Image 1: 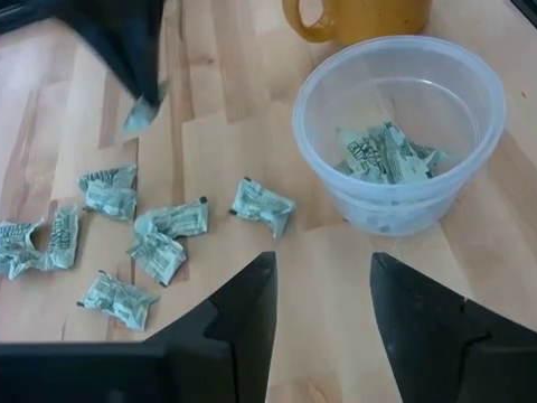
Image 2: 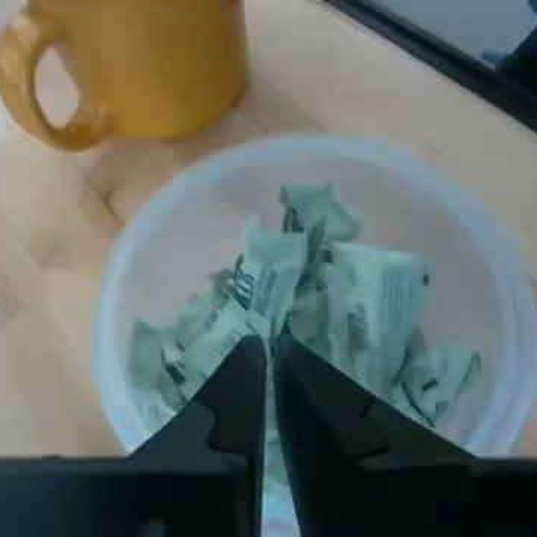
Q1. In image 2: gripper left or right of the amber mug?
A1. Right

